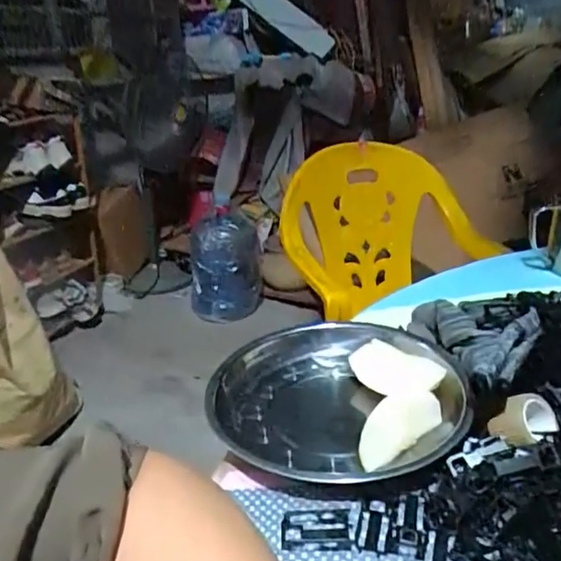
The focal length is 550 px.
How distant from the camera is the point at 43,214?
217.4cm

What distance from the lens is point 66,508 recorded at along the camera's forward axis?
9.35 inches

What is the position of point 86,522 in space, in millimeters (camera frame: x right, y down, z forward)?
(-83, 104, 236)

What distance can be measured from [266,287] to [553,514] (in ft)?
7.941

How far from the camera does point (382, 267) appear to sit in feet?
5.405

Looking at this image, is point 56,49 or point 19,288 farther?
point 56,49

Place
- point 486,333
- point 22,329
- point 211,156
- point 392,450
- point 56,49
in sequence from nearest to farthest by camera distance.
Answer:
point 392,450 → point 486,333 → point 22,329 → point 56,49 → point 211,156

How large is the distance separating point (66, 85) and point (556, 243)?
7.887 feet

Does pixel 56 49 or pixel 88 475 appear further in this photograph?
pixel 56 49

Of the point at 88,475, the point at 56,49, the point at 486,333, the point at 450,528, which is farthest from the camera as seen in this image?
the point at 56,49

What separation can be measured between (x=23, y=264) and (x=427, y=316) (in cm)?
221.1

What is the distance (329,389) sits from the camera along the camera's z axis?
0.447 metres

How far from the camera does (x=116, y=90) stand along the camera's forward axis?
8.755 feet

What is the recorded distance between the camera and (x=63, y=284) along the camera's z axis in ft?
7.831

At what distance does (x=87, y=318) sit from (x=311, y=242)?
1.174m

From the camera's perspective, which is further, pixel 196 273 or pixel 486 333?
pixel 196 273

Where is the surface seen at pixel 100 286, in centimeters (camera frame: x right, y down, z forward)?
(-84.3, 2.7, 256.1)

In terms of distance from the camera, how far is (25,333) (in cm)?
159.3

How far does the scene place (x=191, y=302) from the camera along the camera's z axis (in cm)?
265.3

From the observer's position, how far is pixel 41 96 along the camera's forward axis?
7.798ft

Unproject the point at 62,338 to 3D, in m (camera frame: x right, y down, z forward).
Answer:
(-0.862, 0.230, 2.164)

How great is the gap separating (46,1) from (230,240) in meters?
1.166

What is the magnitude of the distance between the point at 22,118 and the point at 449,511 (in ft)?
6.991
